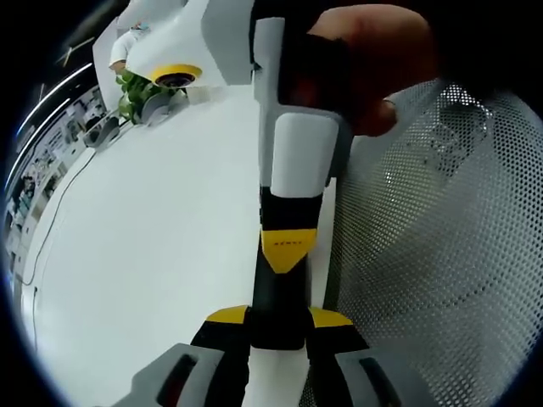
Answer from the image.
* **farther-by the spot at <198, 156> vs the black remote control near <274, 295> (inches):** 5
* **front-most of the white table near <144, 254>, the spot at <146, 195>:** white table near <144, 254>
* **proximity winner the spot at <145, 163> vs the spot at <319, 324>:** spot at <319, 324>
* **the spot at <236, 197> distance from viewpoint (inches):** 7
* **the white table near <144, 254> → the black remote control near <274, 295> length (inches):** 6
